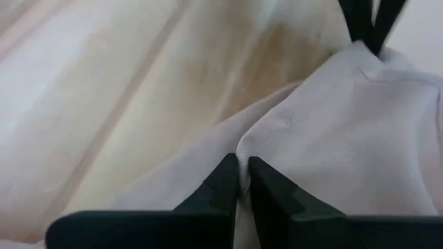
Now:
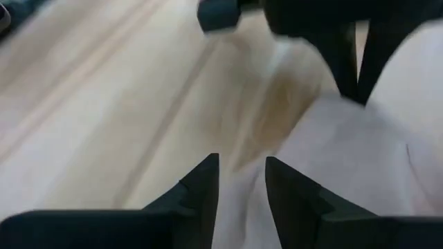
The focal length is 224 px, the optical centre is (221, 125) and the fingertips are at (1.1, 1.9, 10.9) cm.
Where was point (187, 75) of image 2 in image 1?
[169, 17]
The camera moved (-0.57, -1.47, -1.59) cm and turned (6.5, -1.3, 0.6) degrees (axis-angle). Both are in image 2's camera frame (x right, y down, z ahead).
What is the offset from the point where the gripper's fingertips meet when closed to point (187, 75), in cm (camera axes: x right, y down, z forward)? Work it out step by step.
In image 1: (169, 17)
Lens distortion: small
Corrected for the turn = (169, 17) rotated by (-6.5, 1.3, -0.6) degrees = (176, 48)
Parallax in y = 48 - 75 = -27 px
Pixels from centre = 48 - 125 = -77 px
Depth = (focal length × move down - pixels from centre × move ahead) / parallax = (224 × (-1.47) - (-77) × (-1.59)) / (-27) = (-329.28 - 122.43) / (-27) = -451.71 / (-27) = 16.7 cm
Right of the camera = (x - centre x) × depth / focal length = (187 - 221) × 16.7 / 224 = -2.5 cm
Down from the camera = (y - centre y) × depth / focal length = (75 - 125) × 16.7 / 224 = -3.7 cm
Offset = (right, down, depth) - fingertips = (-2.5, -3.7, 16.7) - (1.1, 1.9, 10.9) = (-3.6, -5.6, 5.8) cm
Between the fingers? no
